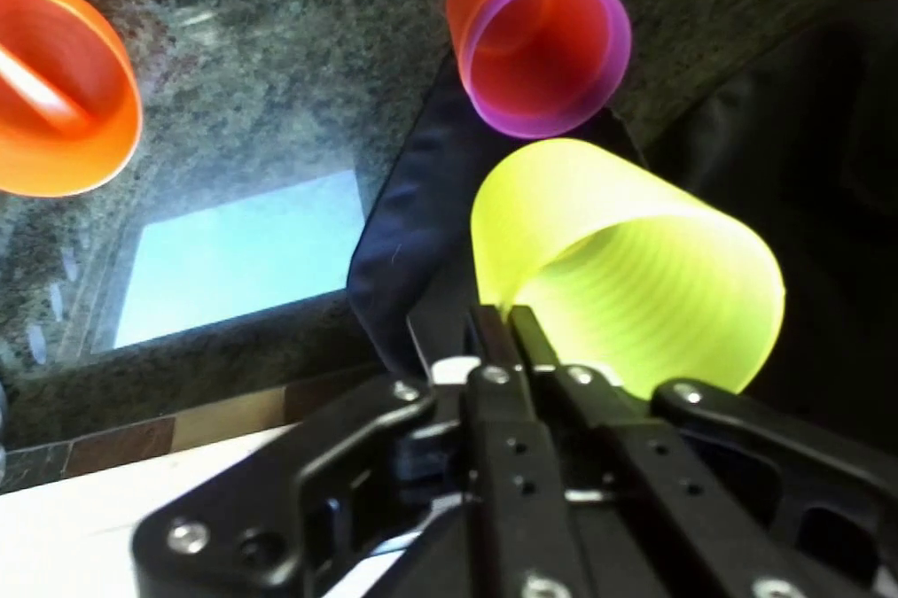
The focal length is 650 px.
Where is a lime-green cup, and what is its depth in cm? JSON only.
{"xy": [644, 275], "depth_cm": 21.9}
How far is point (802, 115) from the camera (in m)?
0.454
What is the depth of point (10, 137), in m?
0.382
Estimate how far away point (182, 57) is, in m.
0.378
